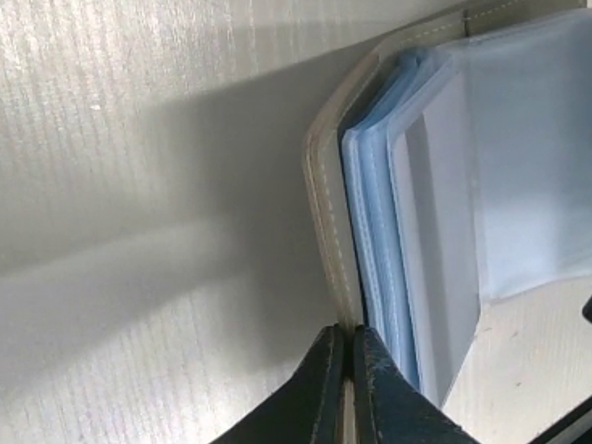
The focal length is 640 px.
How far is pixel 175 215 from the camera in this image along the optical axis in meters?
0.156

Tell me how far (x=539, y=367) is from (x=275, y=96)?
19.3 centimetres

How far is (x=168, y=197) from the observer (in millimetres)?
154

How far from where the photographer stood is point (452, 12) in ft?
0.623

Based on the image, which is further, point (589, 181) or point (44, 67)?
point (589, 181)

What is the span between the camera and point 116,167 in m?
0.145

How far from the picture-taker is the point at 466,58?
0.618ft

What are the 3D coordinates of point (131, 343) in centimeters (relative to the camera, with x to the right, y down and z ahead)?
(-4.1, 3.0, 15.8)

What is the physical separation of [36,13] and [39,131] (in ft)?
0.074

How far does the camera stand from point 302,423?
0.087m

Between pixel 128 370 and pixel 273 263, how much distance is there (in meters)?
0.047

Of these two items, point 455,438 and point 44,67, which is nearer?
point 455,438

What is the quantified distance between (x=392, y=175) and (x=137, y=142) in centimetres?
5.7

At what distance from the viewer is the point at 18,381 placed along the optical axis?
14.5cm

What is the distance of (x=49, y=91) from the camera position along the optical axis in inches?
5.25

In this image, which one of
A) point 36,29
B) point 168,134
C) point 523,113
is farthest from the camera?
point 523,113

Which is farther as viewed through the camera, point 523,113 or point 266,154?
point 523,113

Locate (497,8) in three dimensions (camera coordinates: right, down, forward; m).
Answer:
(0.064, -0.067, 0.200)

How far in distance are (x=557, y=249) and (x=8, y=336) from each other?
17.4 cm

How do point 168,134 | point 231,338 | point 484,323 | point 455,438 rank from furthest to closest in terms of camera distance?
1. point 484,323
2. point 231,338
3. point 168,134
4. point 455,438

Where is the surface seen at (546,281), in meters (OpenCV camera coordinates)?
(0.091, 0.022, 0.223)

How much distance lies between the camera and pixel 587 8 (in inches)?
7.63

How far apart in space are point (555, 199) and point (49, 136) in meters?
0.158
